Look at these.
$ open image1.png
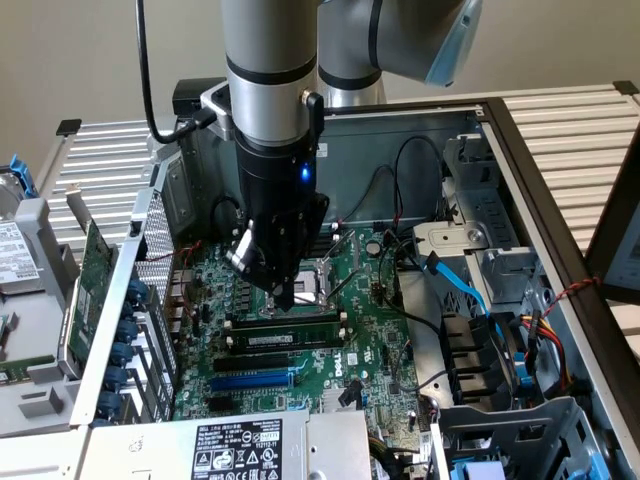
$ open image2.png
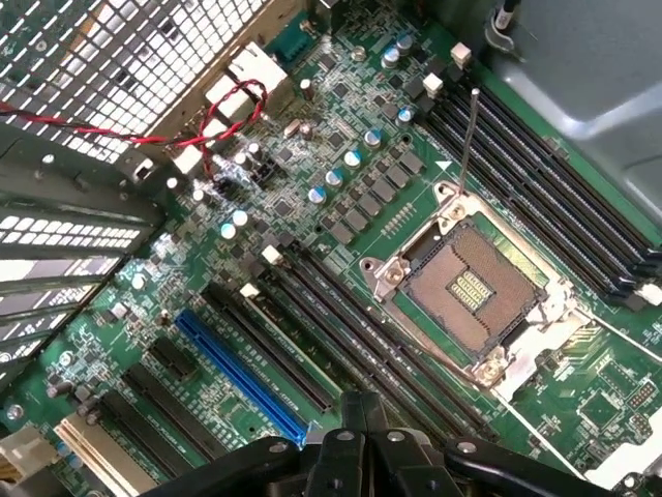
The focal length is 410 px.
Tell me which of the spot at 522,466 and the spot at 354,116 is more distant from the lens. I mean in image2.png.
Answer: the spot at 354,116
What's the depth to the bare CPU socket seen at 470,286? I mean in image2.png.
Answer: approximately 21.4 cm
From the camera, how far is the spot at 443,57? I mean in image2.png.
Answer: approximately 21.5 cm
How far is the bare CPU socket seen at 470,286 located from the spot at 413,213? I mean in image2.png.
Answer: approximately 4.8 cm
